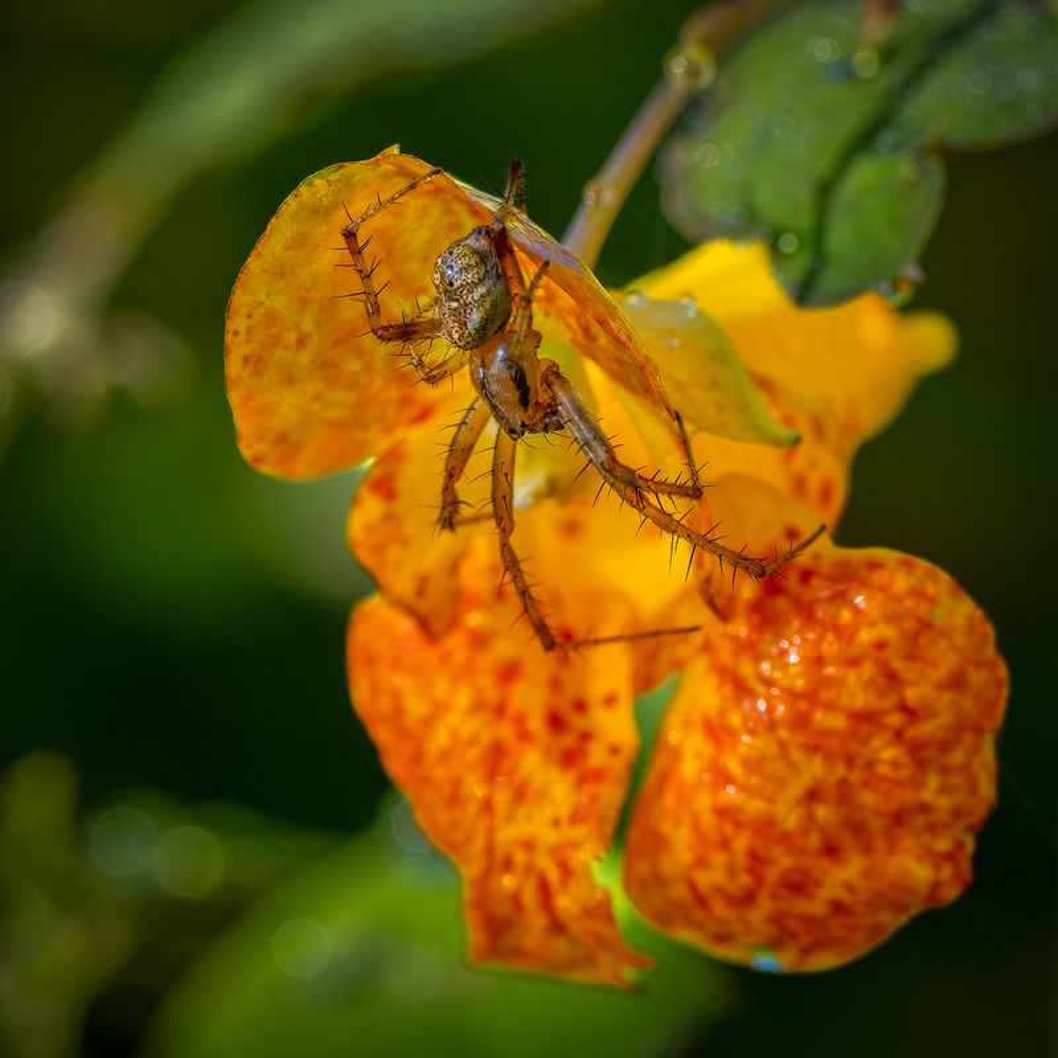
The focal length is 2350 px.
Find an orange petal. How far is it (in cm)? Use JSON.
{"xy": [324, 329], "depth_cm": 6.2}
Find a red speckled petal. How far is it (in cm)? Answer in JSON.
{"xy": [823, 765], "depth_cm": 6.1}
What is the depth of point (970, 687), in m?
0.061
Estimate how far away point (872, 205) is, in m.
0.070
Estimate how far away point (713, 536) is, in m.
0.064
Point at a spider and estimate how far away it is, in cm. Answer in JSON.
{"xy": [516, 390], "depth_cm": 6.3}
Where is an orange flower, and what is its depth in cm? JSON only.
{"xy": [769, 675], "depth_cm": 6.2}
